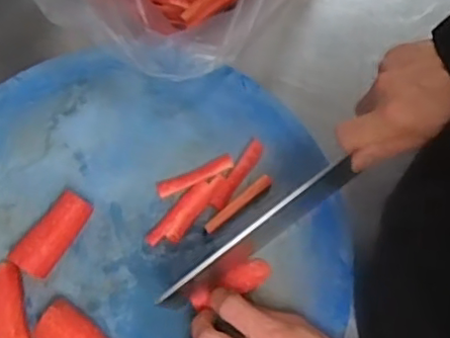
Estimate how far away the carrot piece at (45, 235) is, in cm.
56.2
